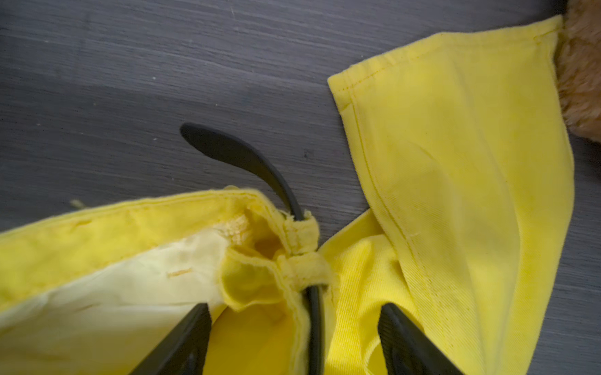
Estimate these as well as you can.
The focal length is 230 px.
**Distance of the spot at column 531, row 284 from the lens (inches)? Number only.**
7.2

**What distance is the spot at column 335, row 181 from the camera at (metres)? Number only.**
0.188

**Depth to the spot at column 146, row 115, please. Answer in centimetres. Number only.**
18.6

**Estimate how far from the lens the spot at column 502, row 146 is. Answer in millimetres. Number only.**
185

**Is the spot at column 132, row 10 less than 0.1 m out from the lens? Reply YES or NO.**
NO

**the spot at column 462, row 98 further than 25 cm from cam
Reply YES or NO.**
NO

